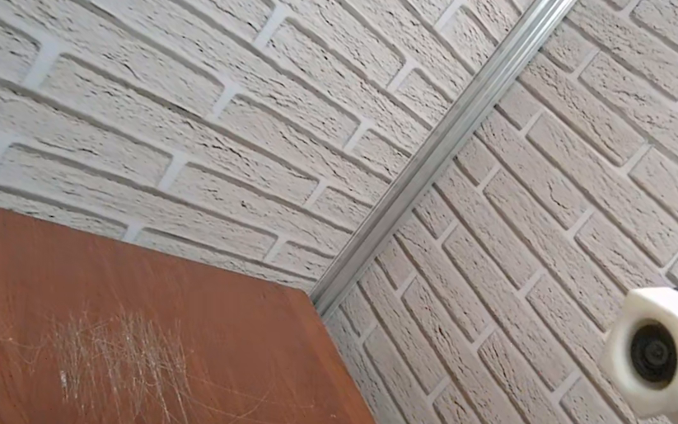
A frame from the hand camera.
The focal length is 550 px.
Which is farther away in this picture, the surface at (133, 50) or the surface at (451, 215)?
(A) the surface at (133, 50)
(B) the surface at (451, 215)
(B) the surface at (451, 215)
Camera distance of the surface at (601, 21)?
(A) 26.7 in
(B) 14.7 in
(A) 26.7 in
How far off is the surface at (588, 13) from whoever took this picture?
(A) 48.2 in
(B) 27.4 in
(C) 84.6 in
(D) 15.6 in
(B) 27.4 in
